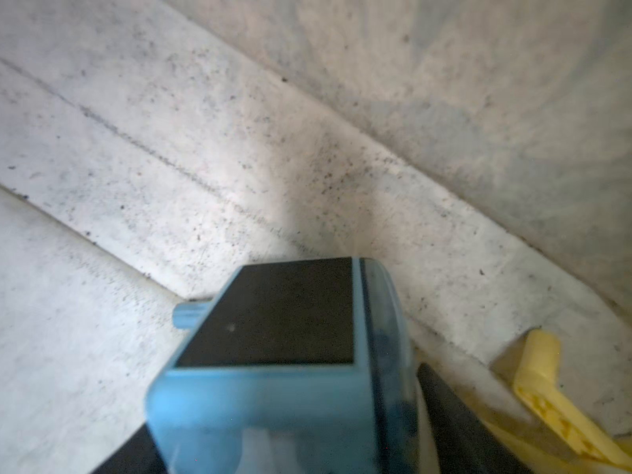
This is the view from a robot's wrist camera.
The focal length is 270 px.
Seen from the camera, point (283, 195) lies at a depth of 11cm.
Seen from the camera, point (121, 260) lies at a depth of 11cm.
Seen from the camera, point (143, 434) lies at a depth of 6cm.
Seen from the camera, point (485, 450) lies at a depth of 6cm.
